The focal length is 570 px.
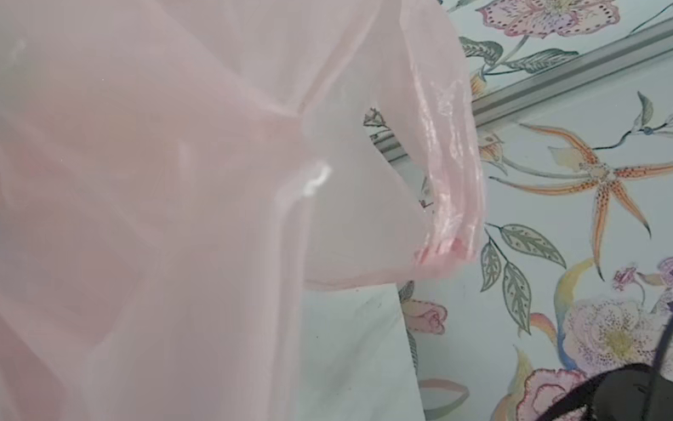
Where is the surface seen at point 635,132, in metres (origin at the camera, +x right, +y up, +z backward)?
(0.369, 0.099, -0.871)

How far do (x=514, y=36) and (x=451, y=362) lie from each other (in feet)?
1.413

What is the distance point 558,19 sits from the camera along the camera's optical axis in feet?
2.675

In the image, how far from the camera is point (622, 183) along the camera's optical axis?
86.5cm

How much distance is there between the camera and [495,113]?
3.089 feet

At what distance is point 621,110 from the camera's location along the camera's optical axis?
0.885 m

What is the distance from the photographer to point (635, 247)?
0.842 metres

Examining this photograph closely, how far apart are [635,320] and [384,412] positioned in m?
0.330

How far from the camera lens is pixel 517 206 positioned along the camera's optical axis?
0.913m

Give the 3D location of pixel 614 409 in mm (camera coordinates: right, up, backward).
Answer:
(94, -66, -243)

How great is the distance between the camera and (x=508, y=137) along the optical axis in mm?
942

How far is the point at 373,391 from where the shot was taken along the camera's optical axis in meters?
0.713

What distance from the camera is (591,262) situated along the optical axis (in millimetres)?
858

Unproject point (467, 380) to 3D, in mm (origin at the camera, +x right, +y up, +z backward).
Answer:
(166, -221, -891)
